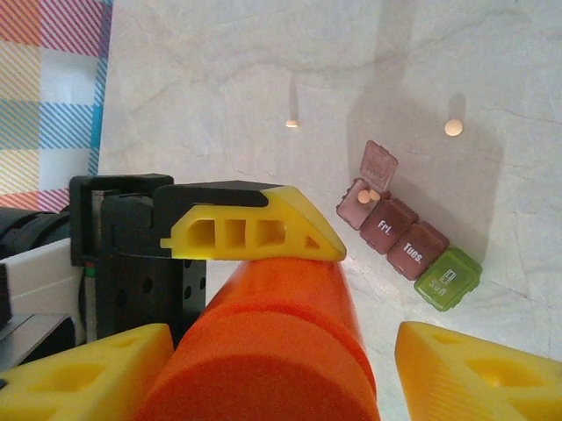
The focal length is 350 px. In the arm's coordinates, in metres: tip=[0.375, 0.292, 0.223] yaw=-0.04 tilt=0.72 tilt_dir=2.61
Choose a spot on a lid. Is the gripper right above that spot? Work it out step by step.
Lid: pixel (379, 164)
Spot straight below the gripper: (454, 226)
Gap right in the image ≈ -0.045 m
Gap up in the image ≈ 0.045 m
Image right, in the arm's axes = (cos(yaw), sin(yaw)) = (cos(-0.04), sin(-0.04)) = (0.999, -0.040)
Image up, in the arm's axes = (-sin(yaw), cos(yaw)) = (0.040, 0.999)
Move = gap right * image right + gap up * image up = -0.045 * (0.999, -0.040) + 0.045 * (0.040, 0.999) = (-0.043, 0.047) m
New position = tip + move = (0.375, 0.292) + (-0.043, 0.047) = (0.332, 0.339) m
Length of the move = sqrt((-0.043)^2 + 0.047^2) = 0.064 m
Lined up (within 0.02 m)? 0.064 >= 0.02, so no
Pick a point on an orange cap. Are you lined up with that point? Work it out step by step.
Orange cap: pixel (272, 353)
Spot straight below the gripper: (454, 226)
Gap right in the image ≈ 0.016 m, after correcting for the viewing angle (in raw pixels, the point is left of the landing spot)
Gap up in the image ≈ 0.014 m, after correcting for the viewing angle (in raw pixels, the point is below the landing spot)
Image right, in the arm's axes = (cos(yaw), sin(yaw)) = (cos(-0.04), sin(-0.04)) = (0.999, -0.040)
Image up, in the arm's axes = (-sin(yaw), cos(yaw)) = (0.040, 0.999)
Move = gap right * image right + gap up * image up = 0.016 * (0.999, -0.040) + 0.014 * (0.040, 0.999) = (0.017, 0.013) m
New position = tip + move = (0.375, 0.292) + (0.017, 0.013) = (0.392, 0.305) m
Length of the move = sqrt(0.017^2 + 0.013^2) = 0.021 m
Lined up (within 0.02 m)? 0.021 >= 0.02, so no
